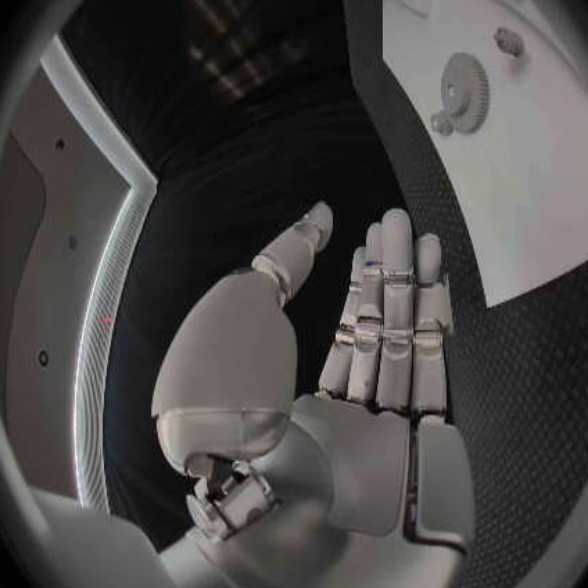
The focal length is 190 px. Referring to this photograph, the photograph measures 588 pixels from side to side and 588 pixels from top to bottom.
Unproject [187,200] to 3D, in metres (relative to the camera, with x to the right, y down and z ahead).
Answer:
(-0.797, -0.548, 1.200)

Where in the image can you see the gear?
[463,88]

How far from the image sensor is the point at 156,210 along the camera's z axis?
1.273 metres

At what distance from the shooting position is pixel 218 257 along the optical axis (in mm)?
1027

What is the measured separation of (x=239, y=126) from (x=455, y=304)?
1.597 metres

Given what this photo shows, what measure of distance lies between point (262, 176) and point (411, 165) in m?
1.000

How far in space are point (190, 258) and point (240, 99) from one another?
0.964 metres

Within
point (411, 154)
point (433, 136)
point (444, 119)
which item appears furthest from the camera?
point (411, 154)

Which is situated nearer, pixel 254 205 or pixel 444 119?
pixel 444 119

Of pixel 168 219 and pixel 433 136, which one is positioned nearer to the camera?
pixel 433 136

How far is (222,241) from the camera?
1042 mm

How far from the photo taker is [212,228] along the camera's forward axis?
1.085 m

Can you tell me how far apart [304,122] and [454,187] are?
1.284 m

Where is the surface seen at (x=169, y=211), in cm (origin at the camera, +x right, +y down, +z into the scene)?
(-97.6, -50.4, 122.5)

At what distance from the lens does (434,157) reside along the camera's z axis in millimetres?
169

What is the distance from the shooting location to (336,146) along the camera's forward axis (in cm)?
99.0

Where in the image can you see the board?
(556, 192)

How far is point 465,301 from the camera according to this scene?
15.6 cm

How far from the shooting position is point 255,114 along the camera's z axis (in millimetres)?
1145
